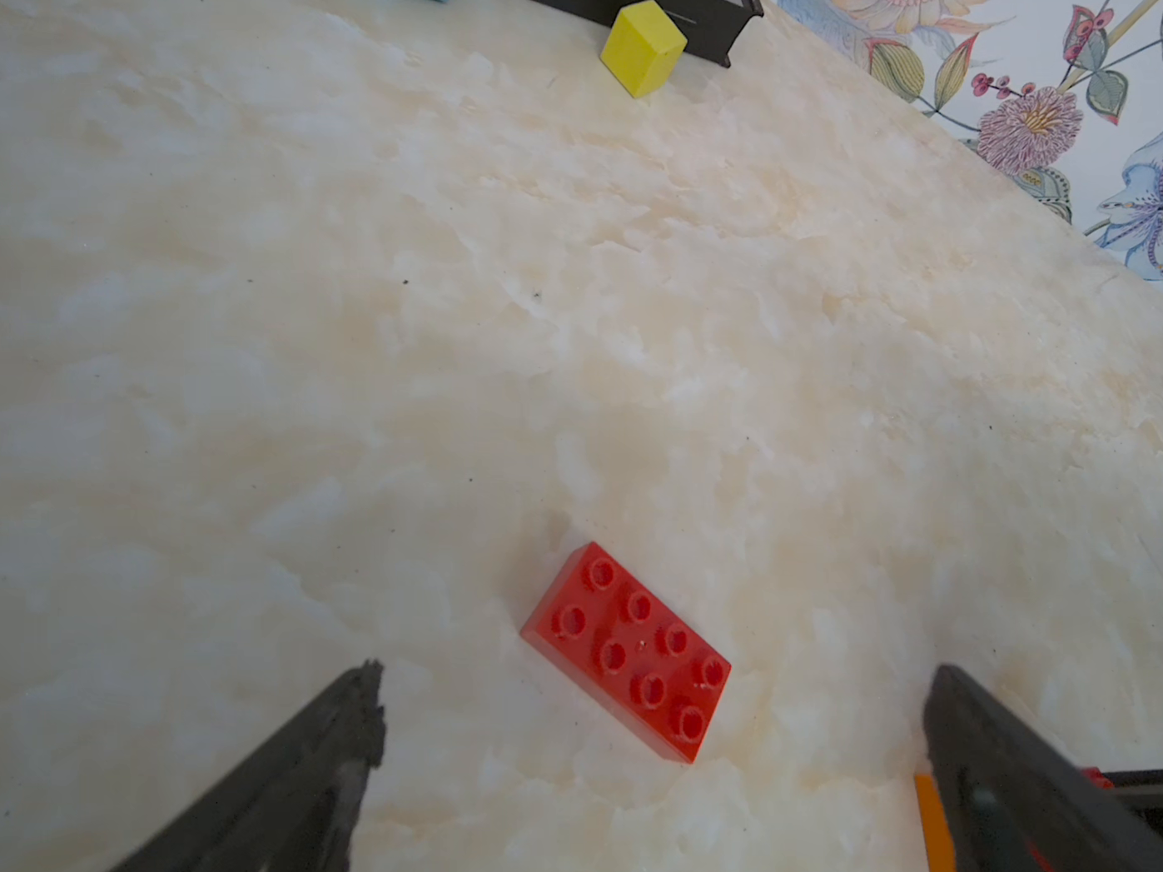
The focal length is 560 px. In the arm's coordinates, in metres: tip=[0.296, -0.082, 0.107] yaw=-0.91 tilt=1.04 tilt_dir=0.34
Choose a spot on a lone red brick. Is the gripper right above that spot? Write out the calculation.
Lone red brick: at (629, 650)
Spot straight below the gripper: (506, 703)
Offset right in the picture ≈ 0.032 m
Offset up in the picture ≈ 0.013 m
Picture right, in the arm's axes = (cos(yaw), sin(yaw)) = (cos(-0.91), sin(-0.91)) = (0.614, -0.790)
Picture up, in the arm's axes = (-sin(yaw), cos(yaw)) = (0.790, 0.614)
Move = offset right · picture right + offset up · picture up = 0.032 · (0.614, -0.790) + 0.013 · (0.790, 0.614) = (0.030, -0.017) m
Goal = tip + move = (0.296, -0.082) + (0.030, -0.017) = (0.326, -0.099) m
Length of the move = √(0.030² + (-0.017)²) = 0.034 m
Lined up (within 0.02 m)? 0.034 ≥ 0.02, so no
